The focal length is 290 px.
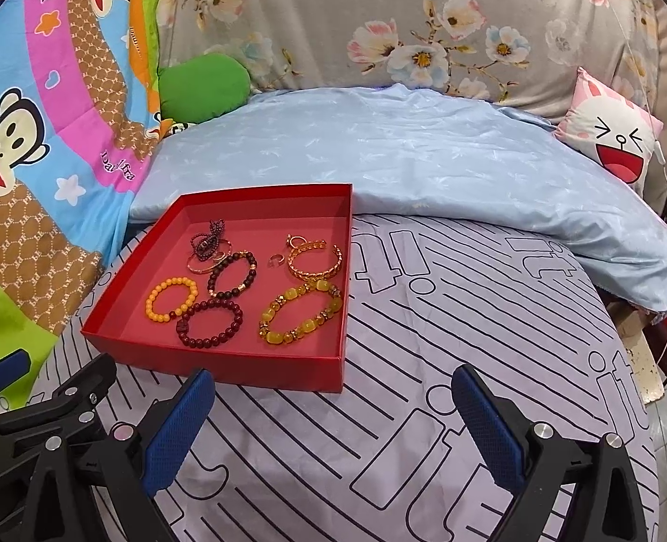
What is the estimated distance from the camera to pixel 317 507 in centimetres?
13.9

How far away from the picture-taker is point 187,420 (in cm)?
7.6

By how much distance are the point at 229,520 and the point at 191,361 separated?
11.7cm

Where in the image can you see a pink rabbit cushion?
(611, 132)

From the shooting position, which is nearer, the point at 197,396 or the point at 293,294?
the point at 197,396

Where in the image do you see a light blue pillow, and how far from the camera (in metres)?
(403, 160), 0.430 metres

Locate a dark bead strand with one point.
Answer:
(209,248)

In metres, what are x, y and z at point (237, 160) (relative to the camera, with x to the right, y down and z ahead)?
(-0.165, -0.194, 0.466)

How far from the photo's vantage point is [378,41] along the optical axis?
763 mm

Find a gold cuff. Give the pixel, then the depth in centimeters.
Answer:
(315, 259), 31.0 centimeters

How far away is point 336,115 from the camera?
670 millimetres

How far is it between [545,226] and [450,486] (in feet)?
1.159

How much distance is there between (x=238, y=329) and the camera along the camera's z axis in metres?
0.246

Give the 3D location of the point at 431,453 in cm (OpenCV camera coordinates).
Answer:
(6.6, 12.1, 16.0)

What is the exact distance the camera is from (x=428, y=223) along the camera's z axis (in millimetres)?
350

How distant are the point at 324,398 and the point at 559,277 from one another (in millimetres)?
303

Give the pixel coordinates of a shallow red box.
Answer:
(218, 363)

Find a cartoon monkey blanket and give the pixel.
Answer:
[24, 127]

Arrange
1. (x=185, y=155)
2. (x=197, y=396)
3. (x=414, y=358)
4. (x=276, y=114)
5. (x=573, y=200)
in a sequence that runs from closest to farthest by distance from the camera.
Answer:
(x=197, y=396)
(x=414, y=358)
(x=573, y=200)
(x=185, y=155)
(x=276, y=114)

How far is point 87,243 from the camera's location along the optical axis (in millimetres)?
338

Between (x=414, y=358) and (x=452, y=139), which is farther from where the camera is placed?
(x=452, y=139)

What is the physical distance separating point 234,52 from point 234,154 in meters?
0.699

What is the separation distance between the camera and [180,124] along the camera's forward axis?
744 millimetres
